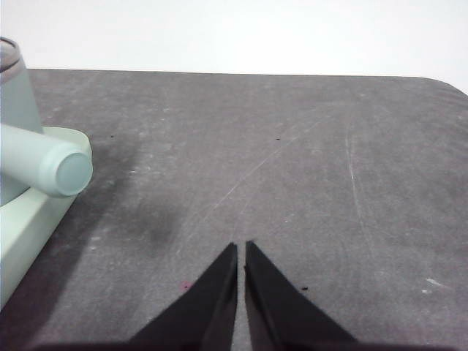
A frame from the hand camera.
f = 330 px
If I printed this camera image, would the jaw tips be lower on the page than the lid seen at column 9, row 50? Yes.
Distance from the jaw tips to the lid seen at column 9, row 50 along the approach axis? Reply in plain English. Depth-wise, along the approach, the lid seen at column 9, row 50 lies in front of the fingers by 16.3 cm.
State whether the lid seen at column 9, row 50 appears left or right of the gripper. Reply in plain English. Relative to my fingers, the lid seen at column 9, row 50 is on my left.
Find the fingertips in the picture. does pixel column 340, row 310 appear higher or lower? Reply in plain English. In the picture, pixel column 340, row 310 appears lower than the fingertips.
